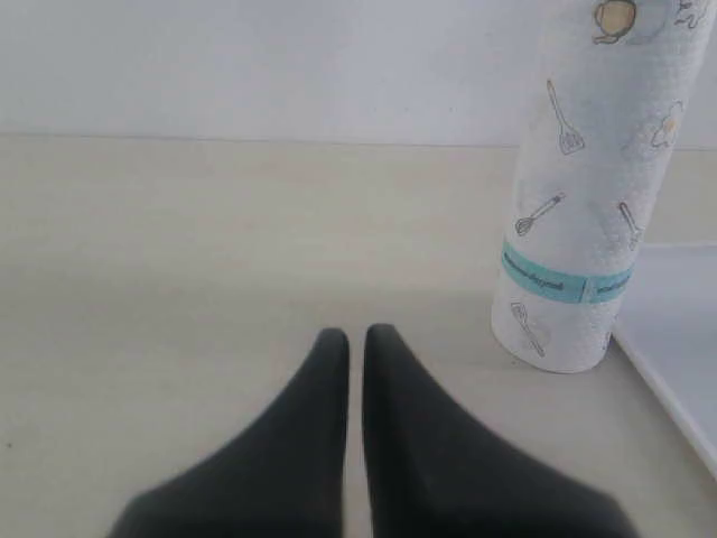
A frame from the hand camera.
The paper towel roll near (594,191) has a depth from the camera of 295 mm.
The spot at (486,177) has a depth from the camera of 600 mm.
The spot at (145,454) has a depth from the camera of 297 mm.
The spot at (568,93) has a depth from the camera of 279 mm.
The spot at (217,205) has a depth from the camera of 527 mm.
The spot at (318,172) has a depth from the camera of 596 mm.
